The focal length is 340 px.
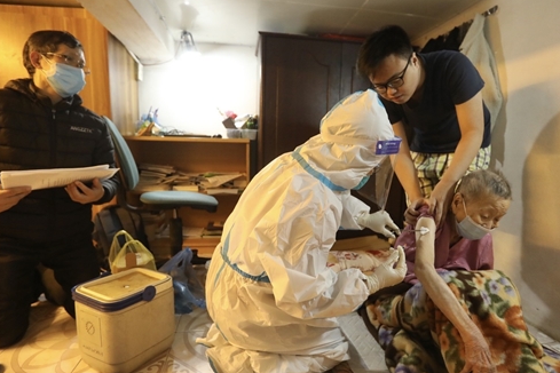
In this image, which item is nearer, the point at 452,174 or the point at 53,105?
the point at 452,174

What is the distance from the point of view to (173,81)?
117 inches

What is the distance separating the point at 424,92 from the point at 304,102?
117 centimetres

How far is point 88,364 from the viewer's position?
1248 millimetres

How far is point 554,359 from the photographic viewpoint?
1064 mm

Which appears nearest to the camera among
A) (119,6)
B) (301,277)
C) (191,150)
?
(301,277)

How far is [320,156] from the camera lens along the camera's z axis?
1026 mm

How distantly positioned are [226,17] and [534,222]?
2.26 metres

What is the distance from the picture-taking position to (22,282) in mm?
1445

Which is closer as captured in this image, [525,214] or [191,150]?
[525,214]

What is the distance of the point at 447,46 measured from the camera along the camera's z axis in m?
2.11

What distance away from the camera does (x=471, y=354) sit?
92cm

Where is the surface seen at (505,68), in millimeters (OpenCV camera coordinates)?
(1201, -629, 1727)

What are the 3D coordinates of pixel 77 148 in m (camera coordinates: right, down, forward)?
(-0.88, -0.17, 1.55)

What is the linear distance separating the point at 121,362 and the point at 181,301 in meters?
0.50

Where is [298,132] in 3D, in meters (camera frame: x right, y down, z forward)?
(0.14, -0.40, 2.50)

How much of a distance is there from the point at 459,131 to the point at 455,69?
275 millimetres

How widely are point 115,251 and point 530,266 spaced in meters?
2.02

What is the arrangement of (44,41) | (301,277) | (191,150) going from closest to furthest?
(301,277) → (44,41) → (191,150)

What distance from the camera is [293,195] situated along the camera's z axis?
3.12ft

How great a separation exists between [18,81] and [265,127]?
1.39 meters

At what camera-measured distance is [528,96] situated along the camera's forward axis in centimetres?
158
